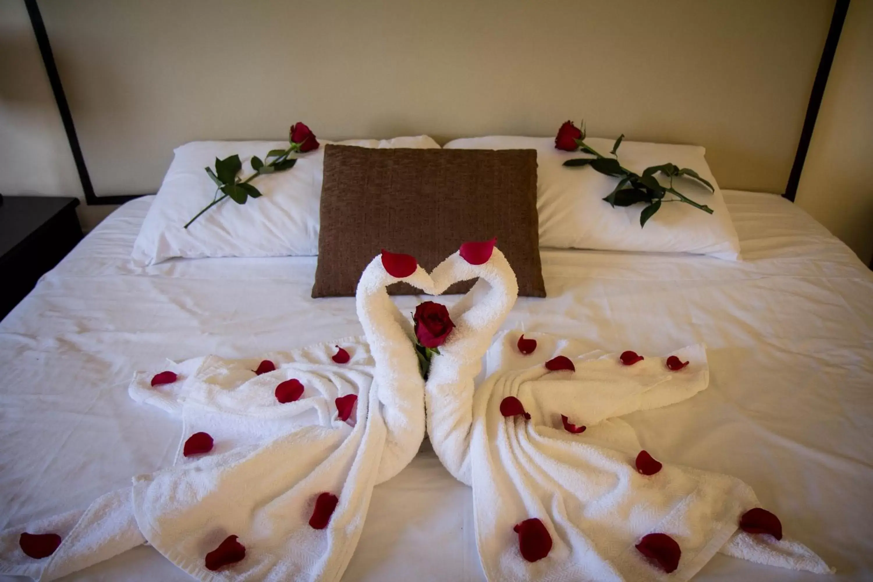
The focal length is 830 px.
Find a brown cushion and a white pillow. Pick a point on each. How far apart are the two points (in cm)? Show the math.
Brown cushion: at (426, 211), depth ≈ 184.0 cm
White pillow: at (250, 219), depth ≈ 197.4 cm
Difference in the image plane ≈ 42.0 cm
Depth difference = 197.4 - 184.0 = 13.4 cm
Straight-line distance = √(difference in the image plane² + depth difference²) = √(42.0² + 13.4²) = 44.1 cm
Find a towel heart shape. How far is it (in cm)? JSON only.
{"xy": [455, 273], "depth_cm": 135.4}
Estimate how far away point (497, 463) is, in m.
1.379
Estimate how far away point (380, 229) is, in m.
1.827
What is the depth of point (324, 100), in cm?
221.9
